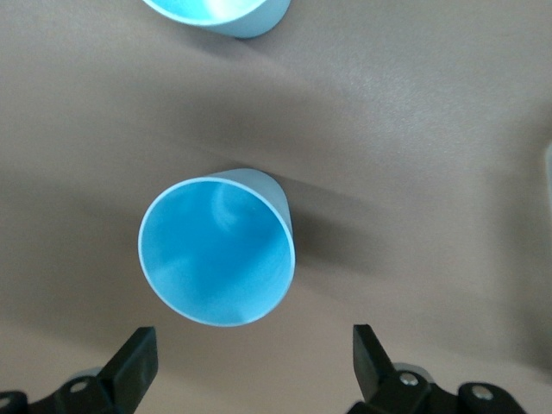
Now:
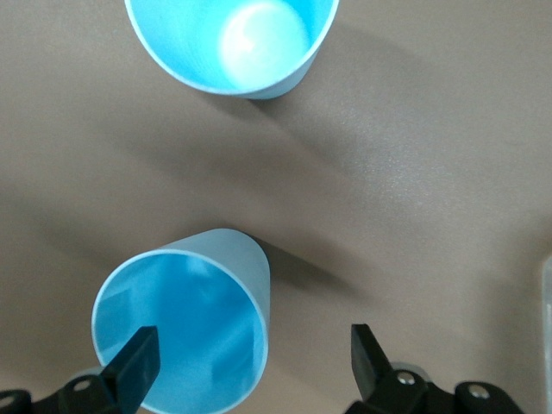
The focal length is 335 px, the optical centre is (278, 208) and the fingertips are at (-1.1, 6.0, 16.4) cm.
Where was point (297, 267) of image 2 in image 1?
[313, 195]
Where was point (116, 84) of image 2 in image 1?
[113, 49]
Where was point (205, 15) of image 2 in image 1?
out of view
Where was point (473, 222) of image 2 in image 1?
[474, 121]
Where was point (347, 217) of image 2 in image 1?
[351, 139]
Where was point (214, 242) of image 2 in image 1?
[233, 175]
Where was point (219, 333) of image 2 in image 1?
[252, 262]
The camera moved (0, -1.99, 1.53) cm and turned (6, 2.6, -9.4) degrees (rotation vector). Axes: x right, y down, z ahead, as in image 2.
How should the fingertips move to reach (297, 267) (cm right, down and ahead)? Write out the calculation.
Same point in image 1: (313, 195)
Lens distortion: small
With the camera's turn undone = (313, 195) rotated by (-6, -2.6, 9.4) degrees = (297, 235)
Parallax in y = 235 - 267 = -32 px
Pixels from centre = 235 - 208 = 27 px
Depth = (focal length * move down - pixels from centre * move ahead) / parallax = (335 * (-1.99) - 27 * 1.53) / (-32) = (-666.65 - 41.31) / (-32) = -707.96 / (-32) = 22.1 cm
Right of the camera = (x - centre x) * depth / focal length = (297 - 278) * 22.1 / 335 = 1.3 cm
Down from the camera = (y - centre y) * depth / focal length = (267 - 208) * 22.1 / 335 = 3.9 cm
From the fingertips = (right, down, depth) - fingertips = (1.3, 3.9, 22.1) - (-1.1, 6.0, 16.4) = (2.4, -2.1, 5.7) cm
Between the fingers? no
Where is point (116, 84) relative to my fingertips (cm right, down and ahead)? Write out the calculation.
Same point in image 1: (113, 49)
Lens distortion: small
With the camera's turn undone = (113, 49) rotated by (-6, -2.6, 9.4) degrees = (127, 62)
Parallax in y = 62 - 84 = -22 px
Pixels from centre = 62 - 208 = -146 px
Depth = (focal length * move down - pixels from centre * move ahead) / parallax = (335 * (-1.99) - (-146) * 1.53) / (-22) = (-666.65 - (-223.38)) / (-22) = -443.27 / (-22) = 20.1 cm
Right of the camera: about -9.9 cm
Down from the camera: about -7.6 cm
From the fingertips = (right, down, depth) - fingertips = (-9.9, -7.6, 20.1) - (-1.1, 6.0, 16.4) = (-8.8, -13.6, 3.7) cm
Between the fingers? no
